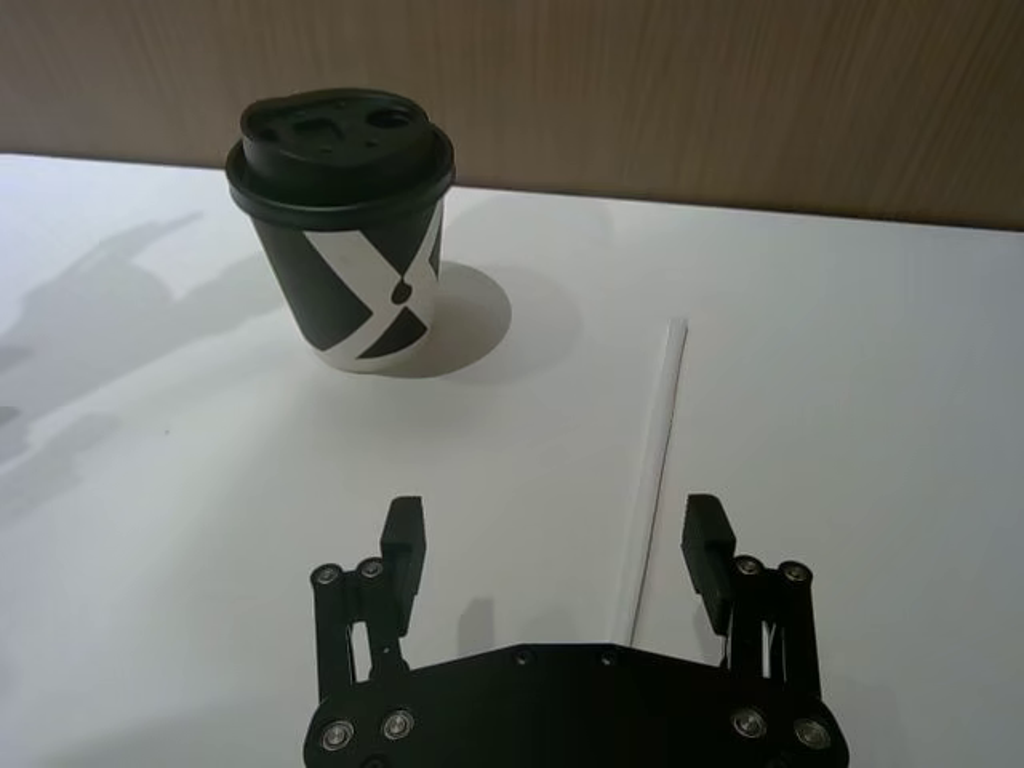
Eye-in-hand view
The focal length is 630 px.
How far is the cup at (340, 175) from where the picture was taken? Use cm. 22.5 cm
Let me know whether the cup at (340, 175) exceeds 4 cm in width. Yes
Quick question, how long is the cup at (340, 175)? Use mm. 114 mm
